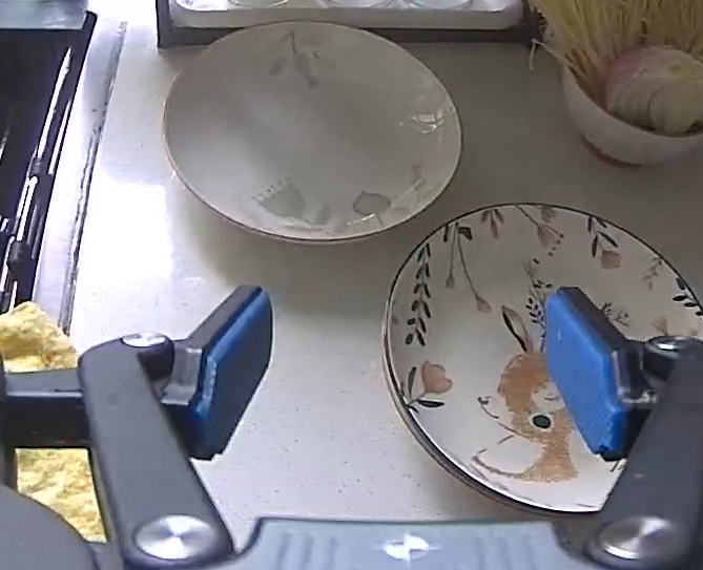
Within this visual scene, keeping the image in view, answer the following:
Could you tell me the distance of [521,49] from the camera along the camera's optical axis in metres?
0.588

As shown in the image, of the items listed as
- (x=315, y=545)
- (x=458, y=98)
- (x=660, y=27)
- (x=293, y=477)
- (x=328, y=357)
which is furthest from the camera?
(x=458, y=98)

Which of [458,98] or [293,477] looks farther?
[458,98]

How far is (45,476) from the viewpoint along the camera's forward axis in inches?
14.39

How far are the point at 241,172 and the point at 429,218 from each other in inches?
4.77

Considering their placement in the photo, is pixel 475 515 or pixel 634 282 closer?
pixel 475 515

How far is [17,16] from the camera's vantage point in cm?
55.1

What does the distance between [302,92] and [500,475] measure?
293mm

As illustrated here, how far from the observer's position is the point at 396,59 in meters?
0.517

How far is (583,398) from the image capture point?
0.379 feet

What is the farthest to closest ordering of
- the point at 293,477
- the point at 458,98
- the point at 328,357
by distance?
the point at 458,98 > the point at 328,357 > the point at 293,477

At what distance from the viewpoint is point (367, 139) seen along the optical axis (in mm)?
516

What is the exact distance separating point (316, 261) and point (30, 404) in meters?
0.367

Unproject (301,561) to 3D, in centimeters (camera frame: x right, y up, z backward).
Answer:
(-0.4, -2.3, -6.2)

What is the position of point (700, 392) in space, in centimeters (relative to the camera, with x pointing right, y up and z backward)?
(4.2, -1.5, -9.0)

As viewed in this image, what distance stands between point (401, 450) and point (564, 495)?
86 millimetres

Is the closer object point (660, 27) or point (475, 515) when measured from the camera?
point (475, 515)

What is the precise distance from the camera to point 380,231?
1.440ft

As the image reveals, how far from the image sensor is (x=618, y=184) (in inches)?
20.53

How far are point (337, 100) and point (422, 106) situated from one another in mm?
62

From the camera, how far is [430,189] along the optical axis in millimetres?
470

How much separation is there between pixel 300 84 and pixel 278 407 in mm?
236

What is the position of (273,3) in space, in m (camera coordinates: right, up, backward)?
(-0.062, 0.214, -0.576)
